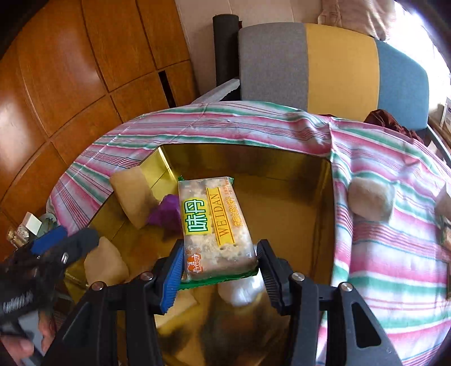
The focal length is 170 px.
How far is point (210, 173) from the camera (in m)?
0.280
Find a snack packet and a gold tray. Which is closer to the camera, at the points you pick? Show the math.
Snack packet: pixel (220, 252), depth: about 10.7 cm
Gold tray: pixel (284, 191), depth: about 22.6 cm
Compare the depths: 10.7 < 22.6
Answer: snack packet
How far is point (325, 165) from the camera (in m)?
0.180
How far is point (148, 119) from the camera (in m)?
0.551
